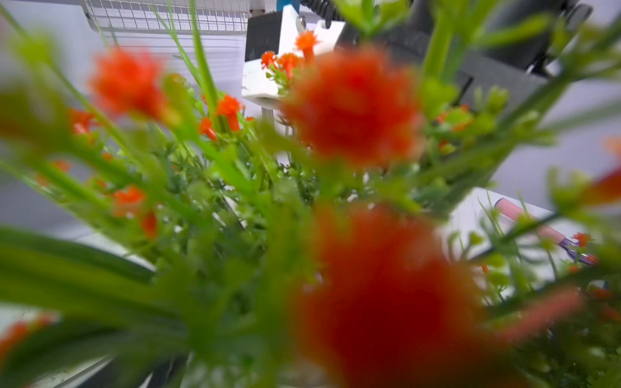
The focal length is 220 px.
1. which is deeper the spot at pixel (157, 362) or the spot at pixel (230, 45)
The spot at pixel (230, 45).
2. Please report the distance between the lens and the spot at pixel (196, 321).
6.5 centimeters.
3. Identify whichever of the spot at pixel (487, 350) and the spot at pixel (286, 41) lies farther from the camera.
The spot at pixel (286, 41).
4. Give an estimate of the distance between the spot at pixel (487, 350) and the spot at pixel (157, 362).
10.1 centimeters.
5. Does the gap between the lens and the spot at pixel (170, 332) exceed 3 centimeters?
Yes.
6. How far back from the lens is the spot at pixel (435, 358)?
6.1 centimeters.
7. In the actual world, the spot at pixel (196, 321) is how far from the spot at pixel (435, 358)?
7.0 centimeters.
